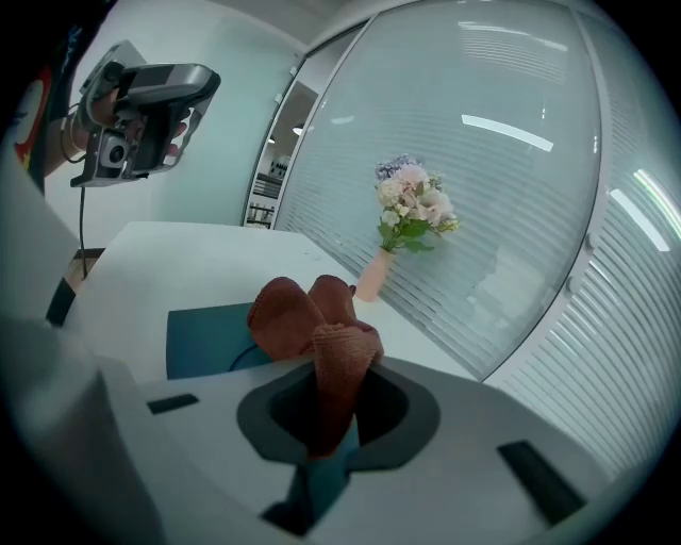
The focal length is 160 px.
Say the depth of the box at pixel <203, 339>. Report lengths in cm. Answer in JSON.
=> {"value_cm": 9.7}
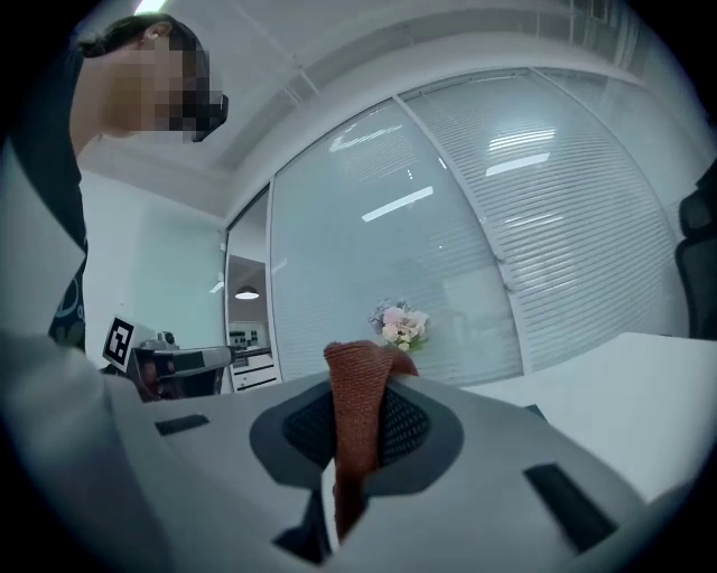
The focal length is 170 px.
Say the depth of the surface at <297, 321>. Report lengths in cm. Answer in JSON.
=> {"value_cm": 83.1}
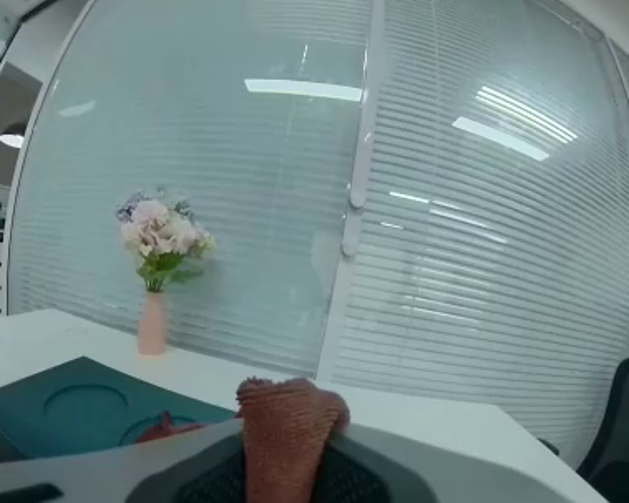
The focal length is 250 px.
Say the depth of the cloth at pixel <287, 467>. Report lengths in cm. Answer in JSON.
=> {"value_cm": 6.6}
